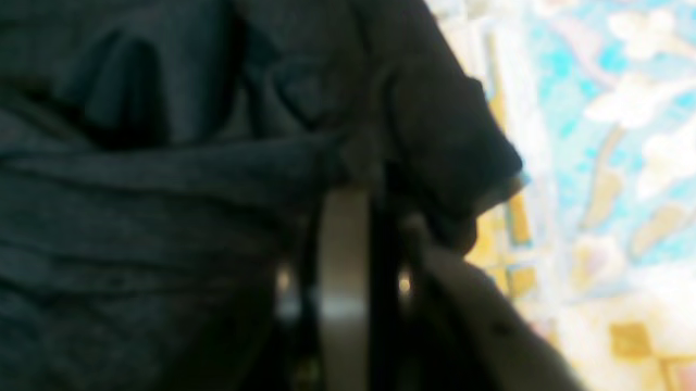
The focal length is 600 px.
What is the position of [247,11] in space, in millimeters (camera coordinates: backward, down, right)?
(-163, -47, -26)

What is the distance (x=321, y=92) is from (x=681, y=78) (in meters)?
0.083

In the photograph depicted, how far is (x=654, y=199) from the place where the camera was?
133mm

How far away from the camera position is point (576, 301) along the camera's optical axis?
13.2 centimetres

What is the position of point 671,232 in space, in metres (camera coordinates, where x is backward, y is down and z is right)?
(-0.129, 0.008, 0.071)

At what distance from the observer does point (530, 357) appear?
0.073m

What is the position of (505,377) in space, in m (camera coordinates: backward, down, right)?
(-0.069, 0.022, 0.019)

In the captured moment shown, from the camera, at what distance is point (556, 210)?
14.0cm

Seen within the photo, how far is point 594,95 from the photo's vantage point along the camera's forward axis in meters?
0.145

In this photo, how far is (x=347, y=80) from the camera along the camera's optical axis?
0.148 meters

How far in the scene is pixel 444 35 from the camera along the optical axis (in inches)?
6.19

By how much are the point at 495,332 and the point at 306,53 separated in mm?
95

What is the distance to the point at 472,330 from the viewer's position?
8.0 centimetres

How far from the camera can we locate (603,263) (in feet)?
0.435

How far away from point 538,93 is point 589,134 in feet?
0.054
